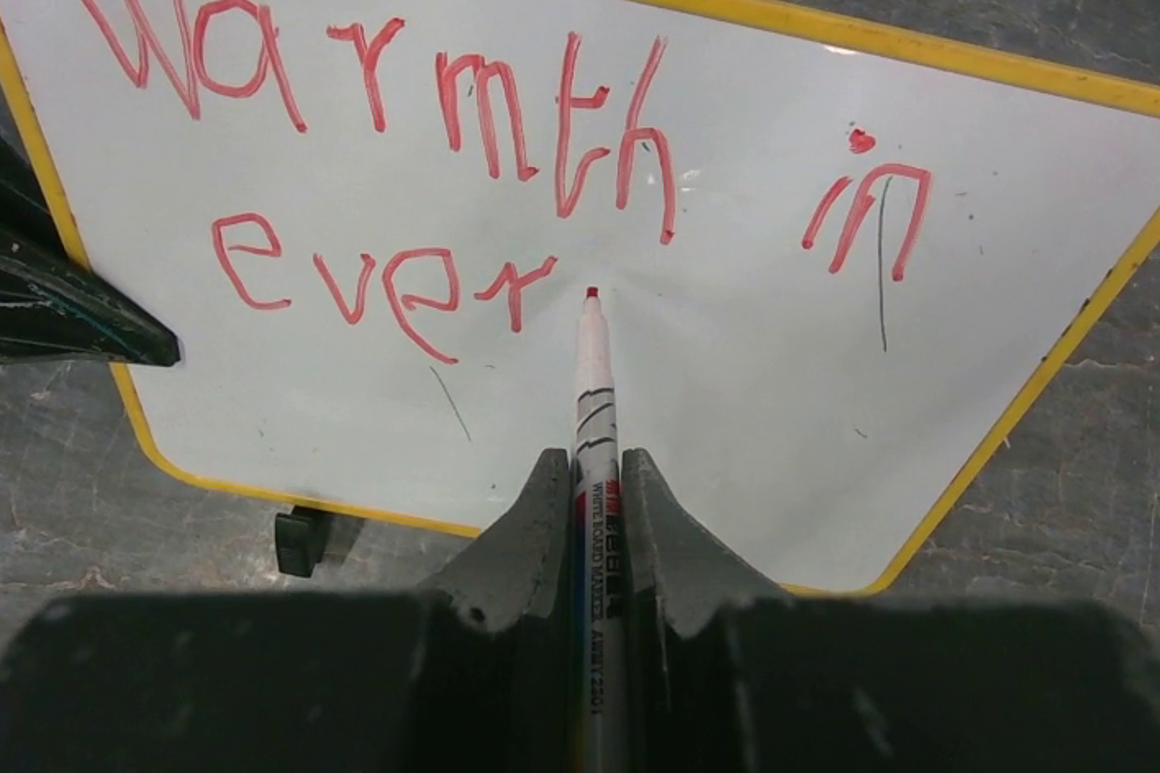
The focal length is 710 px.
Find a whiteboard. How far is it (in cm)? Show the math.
Pixel: (859, 225)
Endpoints: (40, 174), (1077, 339)
Size in the image = sqrt((1077 - 40)^2 + (339 - 174)^2) = 1050 px
True size: about 29.8 cm
Depth = focal length * true size / size in the image = 710 * 29.8 / 1050 = 20.2 cm
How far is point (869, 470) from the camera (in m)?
0.241
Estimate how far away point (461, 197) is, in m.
0.192
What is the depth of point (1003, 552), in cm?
32.1
